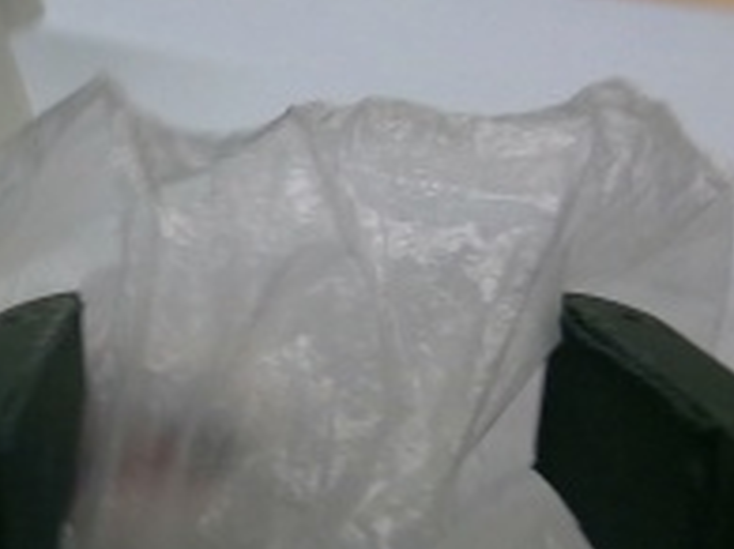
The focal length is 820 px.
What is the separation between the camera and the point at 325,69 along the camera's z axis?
0.327m

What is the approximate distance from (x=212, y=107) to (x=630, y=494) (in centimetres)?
26.3

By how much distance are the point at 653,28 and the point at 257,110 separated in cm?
15.0

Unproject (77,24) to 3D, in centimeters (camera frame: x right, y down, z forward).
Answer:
(-13.5, -11.6, 37.3)

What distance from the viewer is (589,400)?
0.093 m

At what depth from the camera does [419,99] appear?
0.309 m

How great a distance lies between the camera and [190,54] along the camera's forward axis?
345mm

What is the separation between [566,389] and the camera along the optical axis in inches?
3.88

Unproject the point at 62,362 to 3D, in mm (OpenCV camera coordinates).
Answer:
(-34, 10, 87)

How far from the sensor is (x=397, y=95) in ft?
1.021

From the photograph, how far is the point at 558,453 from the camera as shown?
9.9 centimetres

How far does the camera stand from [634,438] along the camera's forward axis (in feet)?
0.279

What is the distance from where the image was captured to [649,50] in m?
0.314

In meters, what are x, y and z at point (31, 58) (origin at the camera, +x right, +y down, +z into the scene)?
(-0.151, -0.097, 0.359)
